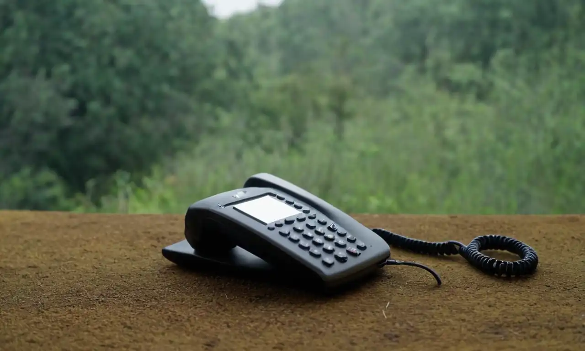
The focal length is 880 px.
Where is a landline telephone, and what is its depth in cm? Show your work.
Position in the image: (311, 237)
Endpoints: (185, 226), (536, 261)
Apparent span = sqrt((536 - 185)**2 + (261 - 226)**2) = 353 px
True span ~ 33.6 cm
Distance from the camera = focal length * true span / apparent span = 880 * 33.6 / 353 = 83.8 cm
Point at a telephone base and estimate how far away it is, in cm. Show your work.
Position in the image: (217, 262)
Endpoints: (162, 252), (276, 270)
Apparent span = sqrt((276 - 162)**2 + (270 - 252)**2) = 115 px
True span ~ 11.2 cm
Distance from the camera = focal length * true span / apparent span = 880 * 11.2 / 115 = 85.7 cm
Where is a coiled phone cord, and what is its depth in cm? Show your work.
Position in the image: (467, 252)
Endpoints: (371, 229), (537, 259)
Apparent span = sqrt((537 - 371)**2 + (259 - 229)**2) = 169 px
True span ~ 17.6 cm
Distance from the camera = focal length * true span / apparent span = 880 * 17.6 / 169 = 91.6 cm
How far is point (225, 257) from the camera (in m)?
0.853
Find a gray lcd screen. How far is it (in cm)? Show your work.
Position in the image: (267, 209)
Endpoints: (233, 206), (300, 212)
Apparent span = sqrt((300 - 233)**2 + (212 - 206)**2) = 67 px
True span ~ 6.4 cm
Distance from the camera = focal length * true span / apparent span = 880 * 6.4 / 67 = 84.1 cm
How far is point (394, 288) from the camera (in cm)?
81.7
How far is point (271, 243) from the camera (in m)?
0.792
